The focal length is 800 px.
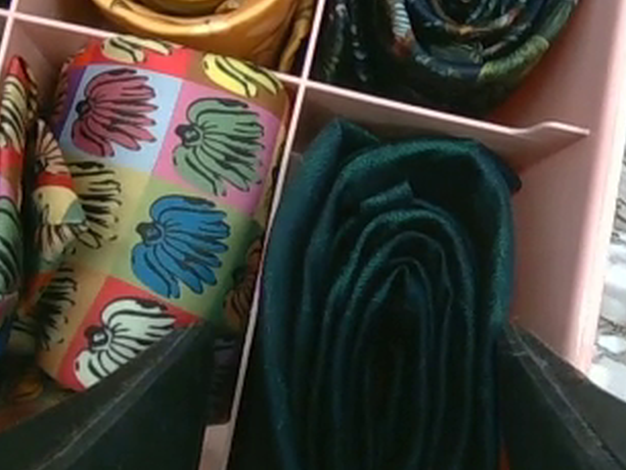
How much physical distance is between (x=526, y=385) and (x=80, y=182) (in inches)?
3.57

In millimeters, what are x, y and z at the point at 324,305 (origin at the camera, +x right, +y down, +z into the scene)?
(2, 14, 156)

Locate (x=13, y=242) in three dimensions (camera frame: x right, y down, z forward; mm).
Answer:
(-50, 1, 138)

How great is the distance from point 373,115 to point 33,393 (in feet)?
0.283

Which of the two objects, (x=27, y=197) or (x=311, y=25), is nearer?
(x=27, y=197)

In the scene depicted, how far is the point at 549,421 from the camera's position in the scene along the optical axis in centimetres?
10.1

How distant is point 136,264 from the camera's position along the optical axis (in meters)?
0.151

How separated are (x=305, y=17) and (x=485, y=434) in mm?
95

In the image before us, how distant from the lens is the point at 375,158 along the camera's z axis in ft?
0.537

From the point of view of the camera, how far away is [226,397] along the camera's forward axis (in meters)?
0.159

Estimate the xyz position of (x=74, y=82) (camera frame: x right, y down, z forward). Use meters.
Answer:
(-0.046, -0.030, 0.161)

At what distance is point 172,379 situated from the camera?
0.410 feet

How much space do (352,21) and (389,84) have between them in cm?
1.6

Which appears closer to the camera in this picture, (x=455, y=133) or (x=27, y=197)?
(x=27, y=197)

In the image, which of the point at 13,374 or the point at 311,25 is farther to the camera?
the point at 311,25

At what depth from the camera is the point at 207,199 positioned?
0.156m

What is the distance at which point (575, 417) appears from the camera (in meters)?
0.096

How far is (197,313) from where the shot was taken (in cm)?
15.3

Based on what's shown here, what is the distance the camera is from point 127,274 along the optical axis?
15.1 centimetres

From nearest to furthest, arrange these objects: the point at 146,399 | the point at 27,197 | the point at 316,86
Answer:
the point at 146,399
the point at 27,197
the point at 316,86

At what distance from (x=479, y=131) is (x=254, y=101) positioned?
4.6 centimetres

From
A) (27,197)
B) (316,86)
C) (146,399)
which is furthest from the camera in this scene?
(316,86)

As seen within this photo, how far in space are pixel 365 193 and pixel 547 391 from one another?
6.7cm
